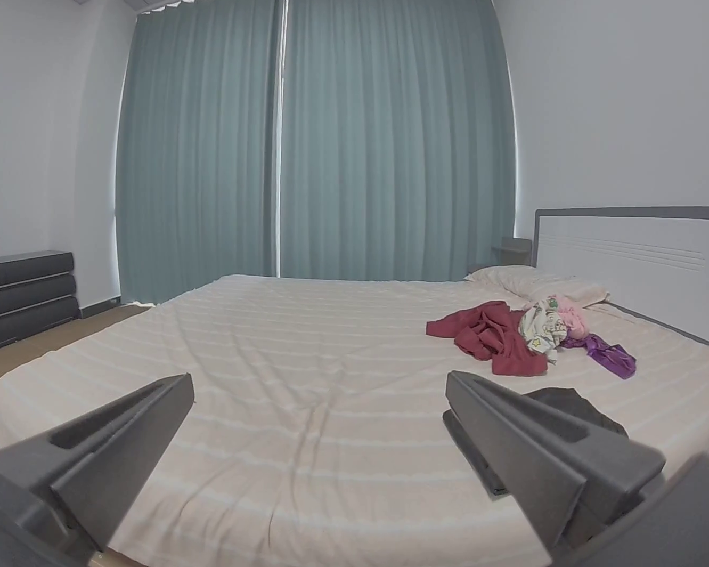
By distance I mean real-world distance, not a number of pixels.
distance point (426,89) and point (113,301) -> about 3.1 m
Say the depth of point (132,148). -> about 1.7 m
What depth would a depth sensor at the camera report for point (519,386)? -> about 0.6 m
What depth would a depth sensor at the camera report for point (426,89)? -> about 1.7 m
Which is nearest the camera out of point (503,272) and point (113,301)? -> point (503,272)
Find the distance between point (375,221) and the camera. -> about 1.9 m
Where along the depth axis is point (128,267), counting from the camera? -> about 1.9 m
